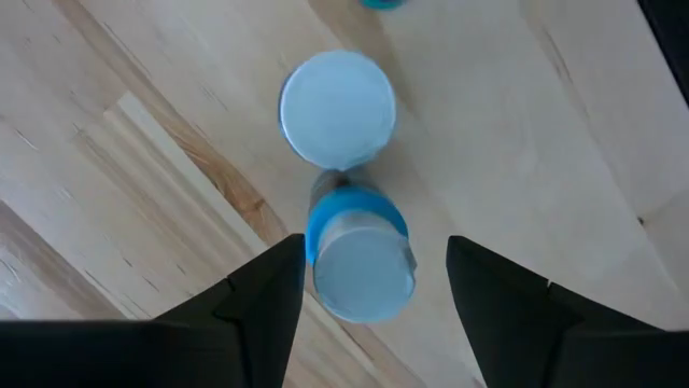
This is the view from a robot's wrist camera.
Along the viewing direction, how far away is point [192, 309]? Answer: around 6.2 cm
What's the camera's distance to point [83, 148]? Answer: around 17.2 cm
If you measured straight from point [45, 273] to point [59, 316] with a ruler, what would you get? Answer: around 2.6 cm
How far is point [59, 316] from me, looking through this camera? Answer: around 19.0 cm
From where this photo was taken, how far away is point [588, 42]? Answer: around 17.8 cm
